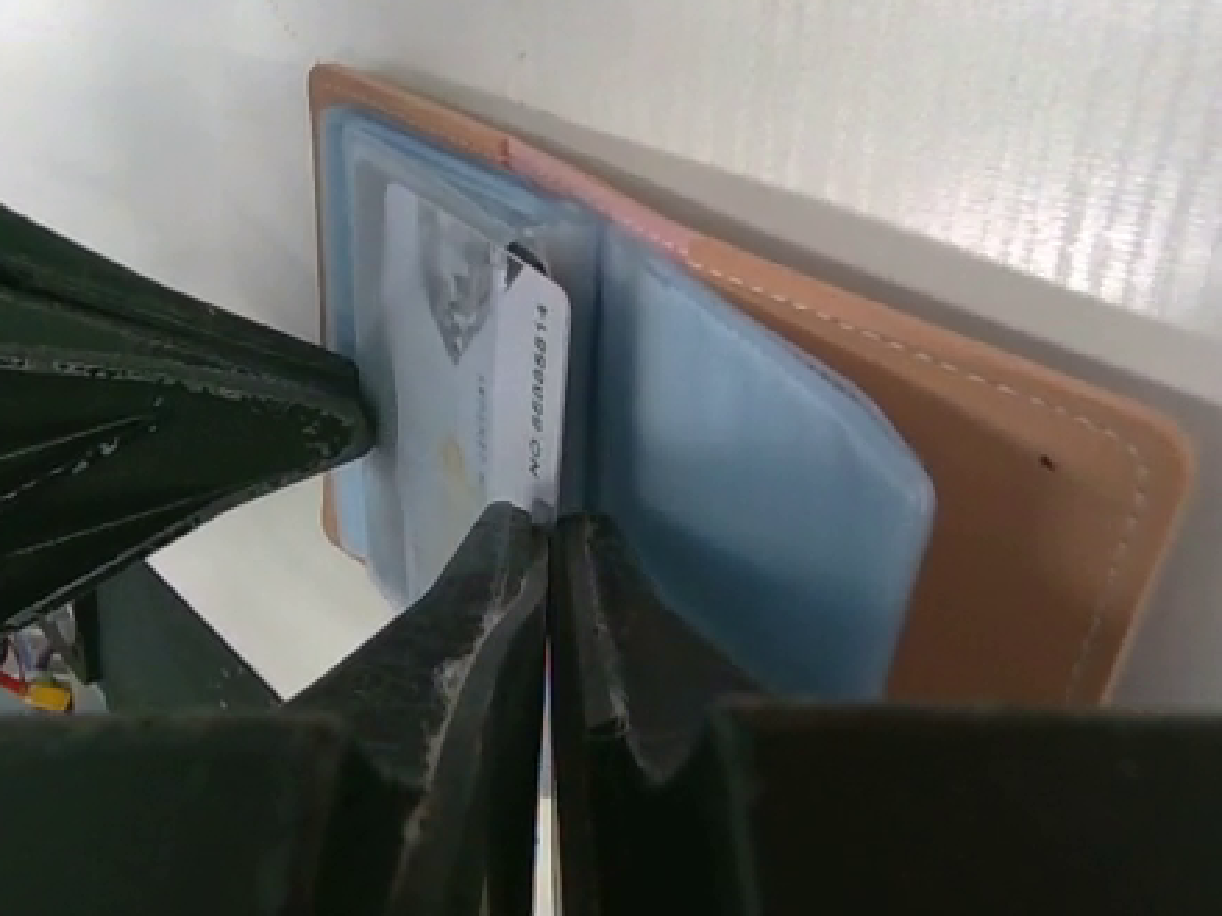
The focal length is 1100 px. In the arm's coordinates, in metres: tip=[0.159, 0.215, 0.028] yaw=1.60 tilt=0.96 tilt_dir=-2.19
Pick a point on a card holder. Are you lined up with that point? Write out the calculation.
Card holder: at (1061, 480)
Where the gripper would land if lowered straight down: (657, 491)
Offset right in the image ≈ 0.060 m
Offset up in the image ≈ 0.023 m
Image right, in the arm's axes = (cos(yaw), sin(yaw)) = (cos(1.60), sin(1.60)) = (-0.029, 1.000)
Image up, in the arm's axes = (-sin(yaw), cos(yaw)) = (-1.000, -0.029)
Move = offset right × image right + offset up × image up = 0.060 × (-0.029, 1.000) + 0.023 × (-1.000, -0.029) = (-0.025, 0.059) m
Goal = tip + move = (0.159, 0.215) + (-0.025, 0.059) = (0.134, 0.274) m
Length of the move = √((-0.025)² + 0.059²) = 0.064 m
Lined up (within 0.02 m)? 0.064 ≥ 0.02, so no
